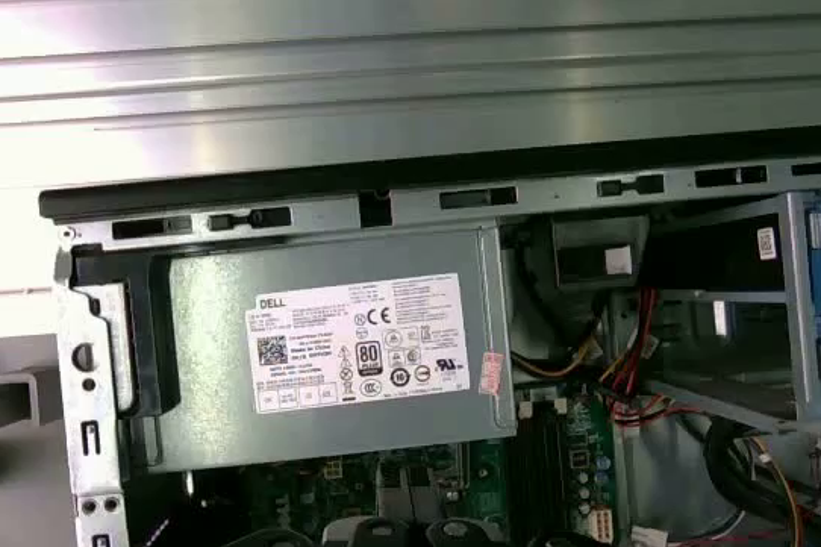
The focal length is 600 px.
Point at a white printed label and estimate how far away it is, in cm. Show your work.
Location: (373, 340)
Edge pixels: (251, 355), (465, 330)
Size in pixels = √((465 - 251)² + (355 - 330)²) = 215 px
Real size ≈ 7.7 cm
Distance from the camera = focal length × real size / size in pixels = 600 × 7.7 / 215 = 21.5 cm
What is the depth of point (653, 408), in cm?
35.4
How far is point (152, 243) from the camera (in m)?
0.204
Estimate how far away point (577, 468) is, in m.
0.358
